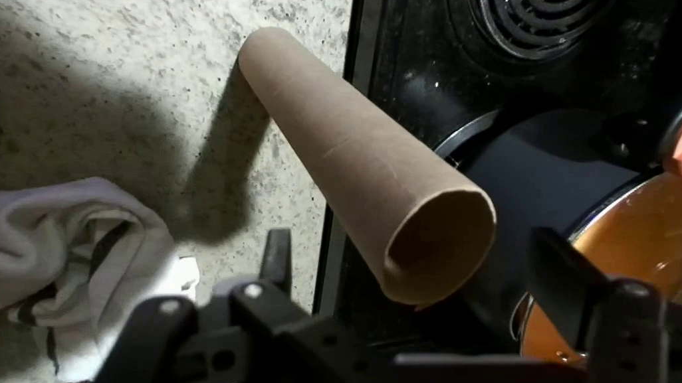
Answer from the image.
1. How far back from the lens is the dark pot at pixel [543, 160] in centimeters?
40.5 centimeters.
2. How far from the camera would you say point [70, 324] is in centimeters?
39.0 centimeters.
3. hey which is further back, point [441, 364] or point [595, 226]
Point [595, 226].
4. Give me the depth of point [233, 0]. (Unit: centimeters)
37.2 centimeters.
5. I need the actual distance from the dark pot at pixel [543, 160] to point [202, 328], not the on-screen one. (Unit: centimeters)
35.7 centimeters.
